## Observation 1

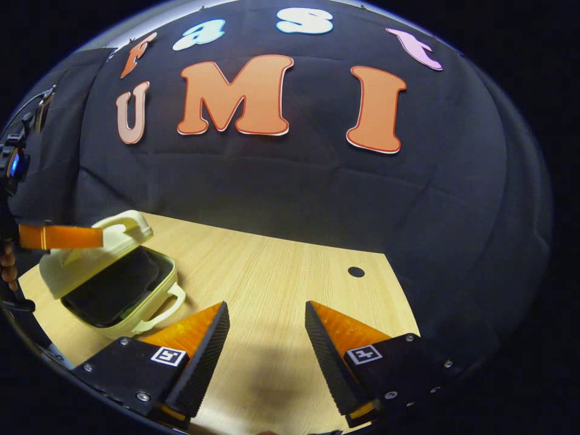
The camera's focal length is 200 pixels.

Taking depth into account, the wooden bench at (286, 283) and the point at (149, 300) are 12.7 in apart.
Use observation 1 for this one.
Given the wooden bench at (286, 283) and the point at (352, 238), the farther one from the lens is the point at (352, 238).
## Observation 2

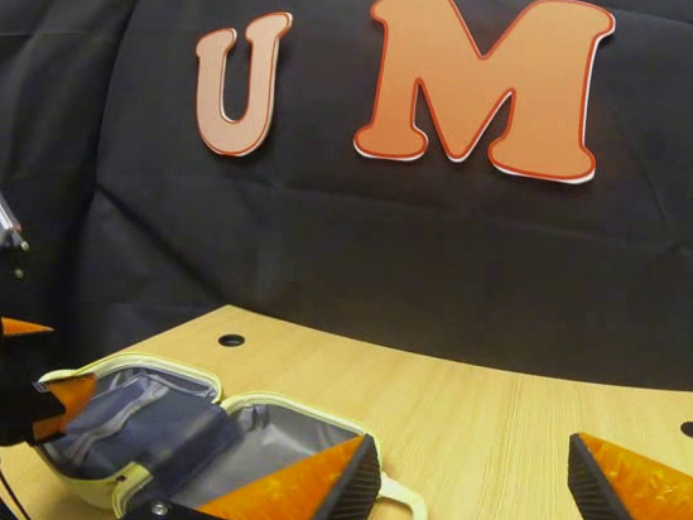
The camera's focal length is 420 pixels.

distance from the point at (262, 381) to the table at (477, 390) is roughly 14.0 in
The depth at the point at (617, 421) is 19.2 in.
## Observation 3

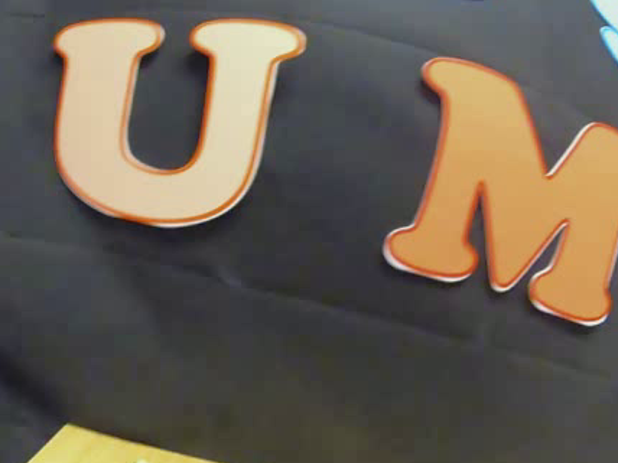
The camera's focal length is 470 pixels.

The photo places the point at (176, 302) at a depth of 23.2 in.
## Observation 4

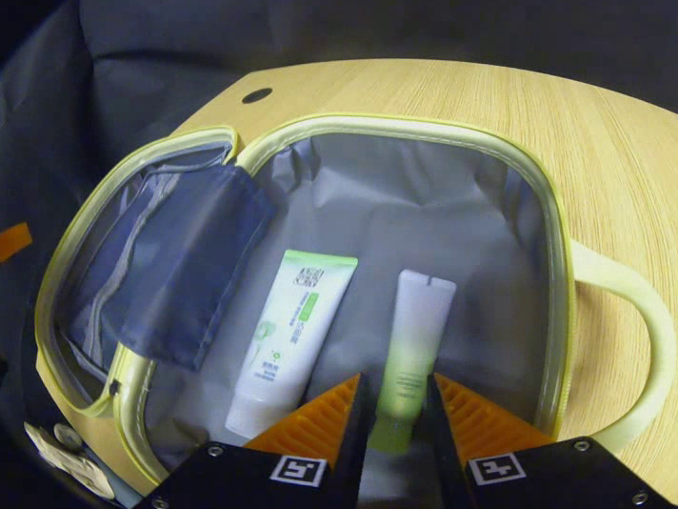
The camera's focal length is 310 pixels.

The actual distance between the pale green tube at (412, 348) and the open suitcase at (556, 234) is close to 4.1 in.
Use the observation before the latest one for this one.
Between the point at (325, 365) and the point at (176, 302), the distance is 9.0 in.
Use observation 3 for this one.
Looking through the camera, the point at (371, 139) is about 22.8 in away.
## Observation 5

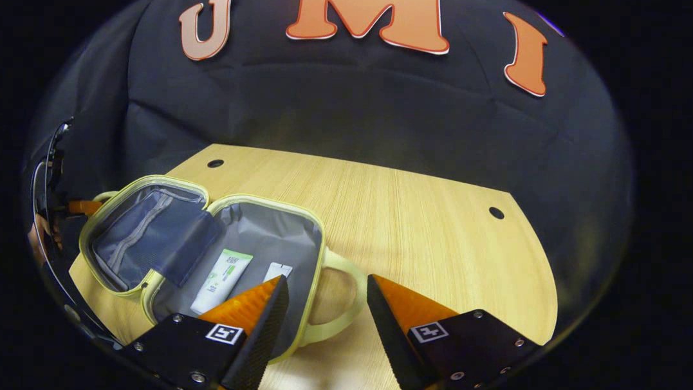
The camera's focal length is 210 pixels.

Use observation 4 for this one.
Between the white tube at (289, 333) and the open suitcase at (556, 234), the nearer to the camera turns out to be the open suitcase.
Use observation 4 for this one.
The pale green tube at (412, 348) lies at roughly 6.3 in from the camera.
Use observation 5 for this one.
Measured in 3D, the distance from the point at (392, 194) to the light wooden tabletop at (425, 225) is 4.8 in.
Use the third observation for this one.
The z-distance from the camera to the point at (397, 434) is 24.8 in.
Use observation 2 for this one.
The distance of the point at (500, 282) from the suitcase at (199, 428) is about 18.5 in.
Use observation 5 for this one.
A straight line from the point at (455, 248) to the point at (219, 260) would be 16.7 in long.
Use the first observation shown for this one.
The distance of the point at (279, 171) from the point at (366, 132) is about 10.8 in.
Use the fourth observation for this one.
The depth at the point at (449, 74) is 14.4 in.
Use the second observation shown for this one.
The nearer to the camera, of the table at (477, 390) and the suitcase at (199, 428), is the suitcase.
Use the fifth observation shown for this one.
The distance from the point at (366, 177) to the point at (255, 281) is 15.8 in.
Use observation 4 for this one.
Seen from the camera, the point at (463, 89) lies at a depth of 13.3 in.
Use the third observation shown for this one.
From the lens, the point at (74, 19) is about 21.4 in away.
